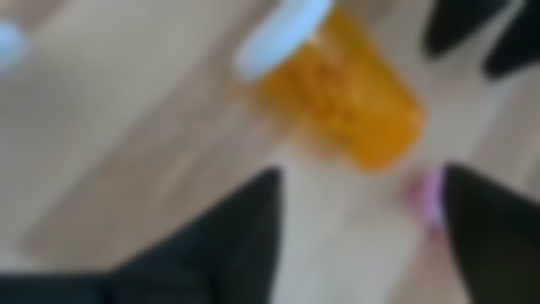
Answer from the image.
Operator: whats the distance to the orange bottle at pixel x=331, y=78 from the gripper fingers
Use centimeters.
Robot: 6.1 cm
